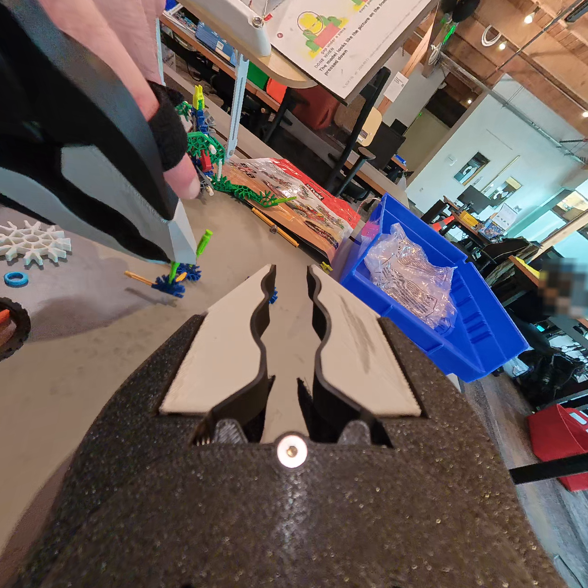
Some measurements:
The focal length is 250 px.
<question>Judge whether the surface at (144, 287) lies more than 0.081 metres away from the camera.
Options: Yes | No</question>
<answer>Yes</answer>
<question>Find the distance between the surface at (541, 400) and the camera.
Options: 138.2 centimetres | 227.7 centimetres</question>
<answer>227.7 centimetres</answer>
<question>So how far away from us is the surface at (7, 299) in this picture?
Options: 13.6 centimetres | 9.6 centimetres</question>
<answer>13.6 centimetres</answer>
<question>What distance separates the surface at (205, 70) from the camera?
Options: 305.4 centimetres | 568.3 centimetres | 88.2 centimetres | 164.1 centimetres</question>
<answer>164.1 centimetres</answer>
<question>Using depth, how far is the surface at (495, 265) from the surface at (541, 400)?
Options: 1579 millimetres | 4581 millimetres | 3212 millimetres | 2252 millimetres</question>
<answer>1579 millimetres</answer>
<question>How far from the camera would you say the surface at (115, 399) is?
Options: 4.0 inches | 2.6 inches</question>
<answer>2.6 inches</answer>
